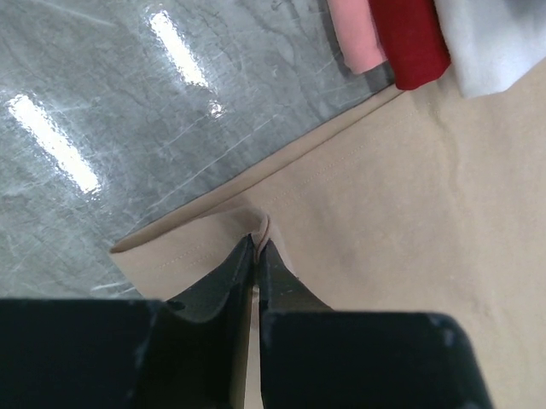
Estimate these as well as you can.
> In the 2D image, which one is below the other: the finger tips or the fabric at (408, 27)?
The finger tips appear below the fabric at (408, 27) in the 2D image.
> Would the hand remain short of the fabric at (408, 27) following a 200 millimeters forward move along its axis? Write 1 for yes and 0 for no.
0
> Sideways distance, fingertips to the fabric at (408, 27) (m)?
Roughly 0.070 meters right for the fabric at (408, 27).
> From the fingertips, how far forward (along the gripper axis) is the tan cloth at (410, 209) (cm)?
Still 6.6 centimeters.
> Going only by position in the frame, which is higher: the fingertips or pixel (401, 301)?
The fingertips are higher in the frame.
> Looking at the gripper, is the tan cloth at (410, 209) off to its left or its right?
The tan cloth at (410, 209)? right.
